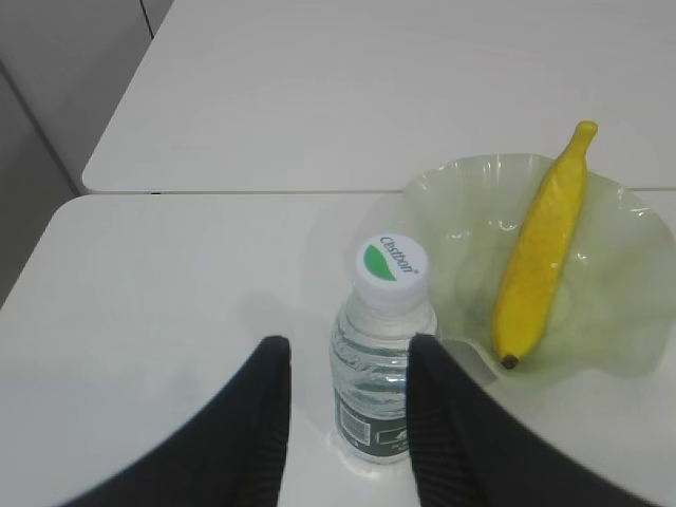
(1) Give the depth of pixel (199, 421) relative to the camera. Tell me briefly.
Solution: Seen from the camera, pixel (199, 421) lies at a depth of 81mm.
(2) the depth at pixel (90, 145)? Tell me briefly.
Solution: Pixel (90, 145) lies at roughly 1231mm from the camera.
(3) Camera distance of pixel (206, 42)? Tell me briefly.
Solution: From the viewpoint of this photo, pixel (206, 42) is 724mm away.
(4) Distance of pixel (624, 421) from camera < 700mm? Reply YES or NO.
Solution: YES
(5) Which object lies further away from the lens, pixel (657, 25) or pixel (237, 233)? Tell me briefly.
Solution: As for pixel (657, 25) and pixel (237, 233), the farther away is pixel (657, 25).
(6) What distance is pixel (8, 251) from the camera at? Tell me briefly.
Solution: From the lens, pixel (8, 251) is about 1152mm away.
